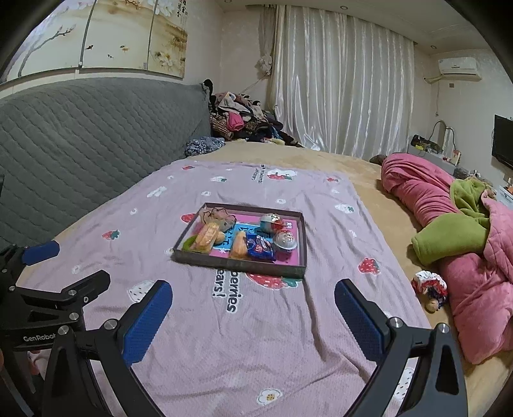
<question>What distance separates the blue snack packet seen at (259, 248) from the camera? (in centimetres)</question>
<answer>42.9cm</answer>
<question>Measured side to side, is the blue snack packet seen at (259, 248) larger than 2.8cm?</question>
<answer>Yes</answer>
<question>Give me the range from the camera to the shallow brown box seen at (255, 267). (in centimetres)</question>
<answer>41.0cm</answer>
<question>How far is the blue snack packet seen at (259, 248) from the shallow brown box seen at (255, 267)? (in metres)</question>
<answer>0.043m</answer>
